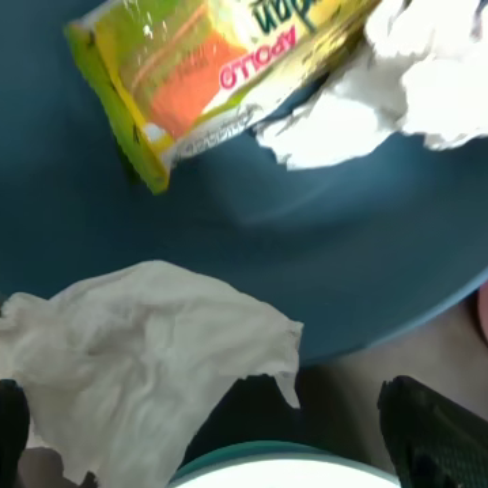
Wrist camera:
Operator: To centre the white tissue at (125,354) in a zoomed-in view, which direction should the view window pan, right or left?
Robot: left
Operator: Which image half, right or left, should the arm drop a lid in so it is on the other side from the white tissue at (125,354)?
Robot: right
